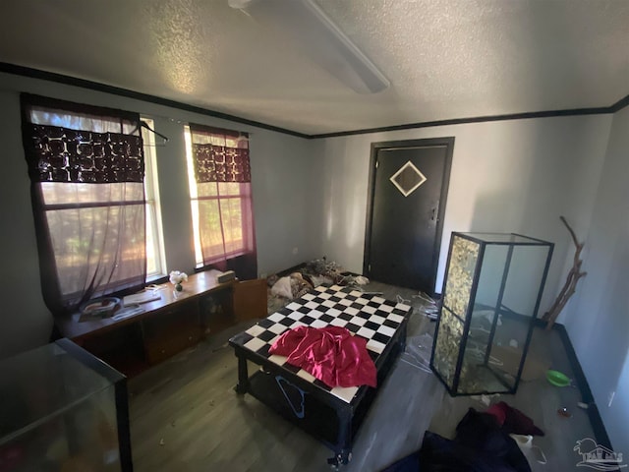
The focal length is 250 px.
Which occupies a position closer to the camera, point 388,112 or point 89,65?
point 89,65

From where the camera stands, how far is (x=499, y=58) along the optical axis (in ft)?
4.61

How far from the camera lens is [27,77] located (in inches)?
62.1

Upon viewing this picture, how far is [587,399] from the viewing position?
5.70 ft

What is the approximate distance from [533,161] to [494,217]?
2.12ft

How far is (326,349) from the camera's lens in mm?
1568

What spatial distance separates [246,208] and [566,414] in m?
3.22

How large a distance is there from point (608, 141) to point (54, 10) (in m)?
3.92

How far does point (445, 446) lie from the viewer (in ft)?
4.18

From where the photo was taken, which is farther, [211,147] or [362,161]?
[362,161]

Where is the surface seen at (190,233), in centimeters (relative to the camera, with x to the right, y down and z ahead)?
(-127, -3, 255)

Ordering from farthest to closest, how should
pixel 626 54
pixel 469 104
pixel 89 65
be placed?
pixel 469 104 > pixel 89 65 > pixel 626 54

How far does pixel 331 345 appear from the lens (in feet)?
5.22

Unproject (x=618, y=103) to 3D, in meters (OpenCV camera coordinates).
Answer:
(2.51, -1.09, 2.06)

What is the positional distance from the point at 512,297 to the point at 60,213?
13.7ft

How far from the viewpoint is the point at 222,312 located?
2562 millimetres

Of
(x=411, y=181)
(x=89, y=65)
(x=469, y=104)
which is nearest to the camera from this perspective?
(x=89, y=65)

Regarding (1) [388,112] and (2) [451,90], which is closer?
(2) [451,90]

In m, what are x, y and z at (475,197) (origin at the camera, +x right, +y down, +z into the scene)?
(1.85, -0.45, 2.88)

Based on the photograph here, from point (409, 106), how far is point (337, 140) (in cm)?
153

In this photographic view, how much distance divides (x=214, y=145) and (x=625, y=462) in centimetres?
360

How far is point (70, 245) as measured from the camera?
5.90 ft

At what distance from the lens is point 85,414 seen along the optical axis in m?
0.88
